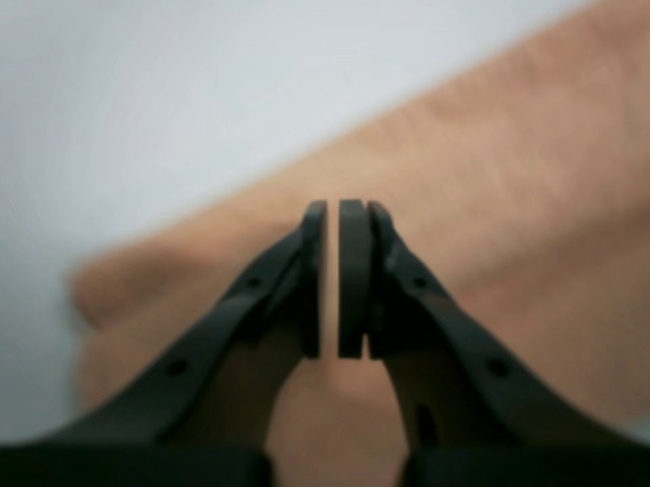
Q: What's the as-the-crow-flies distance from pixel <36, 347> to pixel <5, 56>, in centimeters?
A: My estimate is 18.7 cm.
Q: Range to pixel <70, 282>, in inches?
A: Roughly 7.0 in from the viewpoint.
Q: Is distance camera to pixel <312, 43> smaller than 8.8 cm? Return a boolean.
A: false
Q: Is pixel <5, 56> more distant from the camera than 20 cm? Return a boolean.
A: true
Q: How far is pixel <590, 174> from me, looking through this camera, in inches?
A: I'd say 5.9 in.
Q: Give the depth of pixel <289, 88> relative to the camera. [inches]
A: 7.5 in or so.
